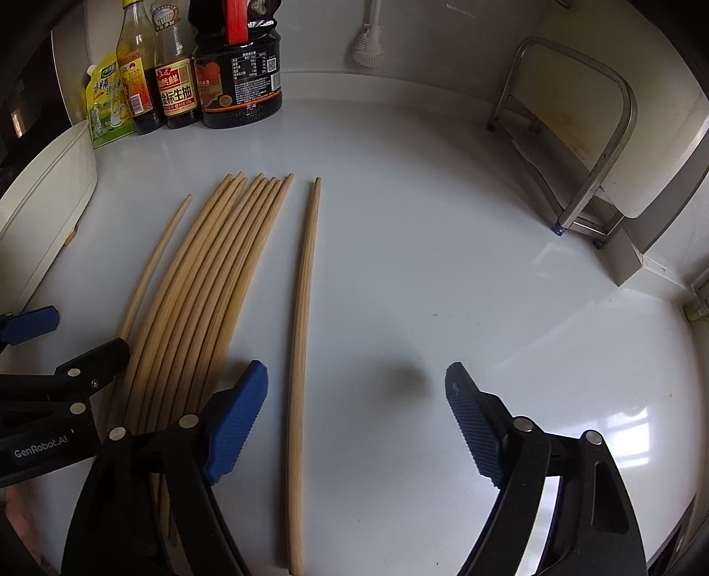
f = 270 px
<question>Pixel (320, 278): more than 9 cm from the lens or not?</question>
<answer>yes</answer>
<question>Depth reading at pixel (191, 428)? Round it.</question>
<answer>Somewhere near 7 cm.</answer>
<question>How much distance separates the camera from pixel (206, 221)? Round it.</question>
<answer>About 16 cm from the camera.</answer>
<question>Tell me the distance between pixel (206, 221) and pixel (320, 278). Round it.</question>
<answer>Straight line: 9 cm.</answer>
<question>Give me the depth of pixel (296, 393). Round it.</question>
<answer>Pixel (296, 393) sits about 12 cm away.</answer>
